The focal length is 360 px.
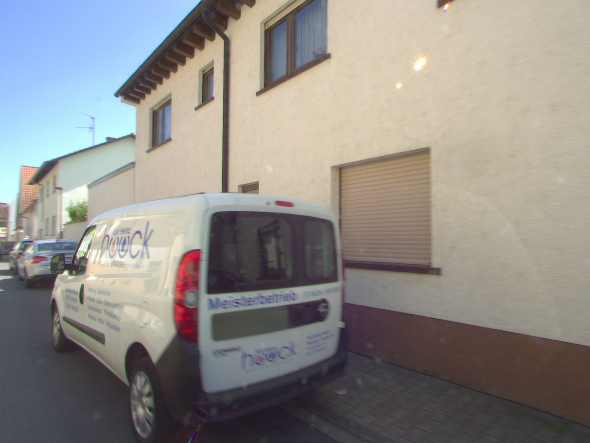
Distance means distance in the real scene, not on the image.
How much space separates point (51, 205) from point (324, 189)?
29.0 meters

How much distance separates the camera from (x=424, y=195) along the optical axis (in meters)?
4.27

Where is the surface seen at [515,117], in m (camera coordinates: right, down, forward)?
(2.12, -0.95, 3.41)

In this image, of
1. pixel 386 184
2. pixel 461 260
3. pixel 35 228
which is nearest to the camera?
pixel 461 260

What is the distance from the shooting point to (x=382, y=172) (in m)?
4.77

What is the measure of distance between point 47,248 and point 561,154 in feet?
43.6

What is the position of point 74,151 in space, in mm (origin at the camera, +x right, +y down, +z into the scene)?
(-14591, -4413, 24609)

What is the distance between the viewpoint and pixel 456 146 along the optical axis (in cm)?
385

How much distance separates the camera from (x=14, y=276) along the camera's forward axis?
1462 centimetres

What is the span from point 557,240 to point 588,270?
32cm

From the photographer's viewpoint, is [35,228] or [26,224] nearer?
[35,228]

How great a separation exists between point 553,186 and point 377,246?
2.13 metres

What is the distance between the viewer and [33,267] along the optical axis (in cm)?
1119

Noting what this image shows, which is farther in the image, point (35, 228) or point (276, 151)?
point (35, 228)

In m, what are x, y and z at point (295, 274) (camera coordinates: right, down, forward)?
(0.01, 0.42, 3.00)

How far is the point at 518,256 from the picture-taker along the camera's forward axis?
334 centimetres

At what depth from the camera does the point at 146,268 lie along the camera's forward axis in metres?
2.76

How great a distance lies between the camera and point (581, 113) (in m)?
3.02

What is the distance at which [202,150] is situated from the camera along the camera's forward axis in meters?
8.52

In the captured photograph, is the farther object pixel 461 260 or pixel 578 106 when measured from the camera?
pixel 461 260

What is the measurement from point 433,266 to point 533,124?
5.41 ft

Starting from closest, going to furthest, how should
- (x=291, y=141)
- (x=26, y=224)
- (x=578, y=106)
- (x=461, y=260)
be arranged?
(x=578, y=106)
(x=461, y=260)
(x=291, y=141)
(x=26, y=224)

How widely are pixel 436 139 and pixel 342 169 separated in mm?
1558
